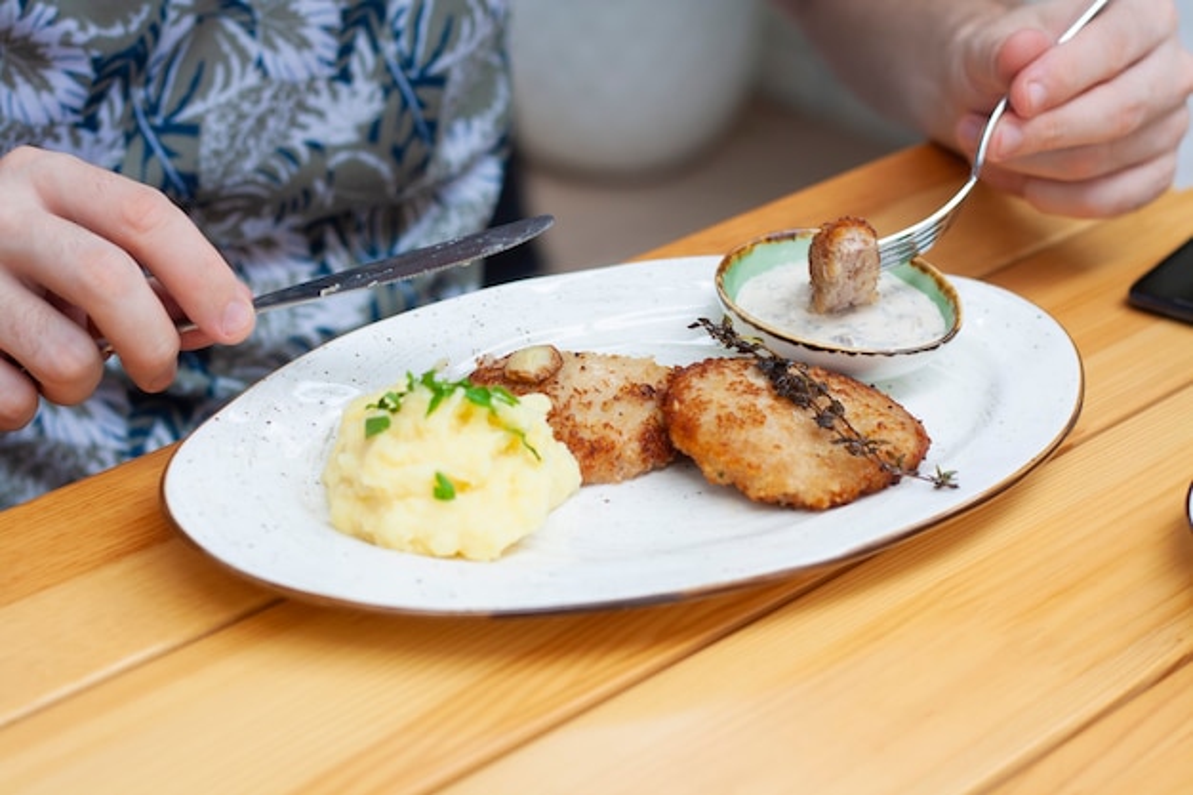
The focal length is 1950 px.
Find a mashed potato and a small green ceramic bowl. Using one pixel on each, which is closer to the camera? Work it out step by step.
Mashed potato: at (446, 468), depth ≈ 62.6 cm
Small green ceramic bowl: at (843, 334), depth ≈ 75.2 cm
Comparison: 62.6 < 75.2
Closer to the camera: mashed potato
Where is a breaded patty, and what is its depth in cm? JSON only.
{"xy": [786, 435], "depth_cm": 67.2}
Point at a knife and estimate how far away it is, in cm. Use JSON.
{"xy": [399, 265], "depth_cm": 72.2}
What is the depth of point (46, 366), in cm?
67.3
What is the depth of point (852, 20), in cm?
100.1
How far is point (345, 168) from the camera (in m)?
0.91
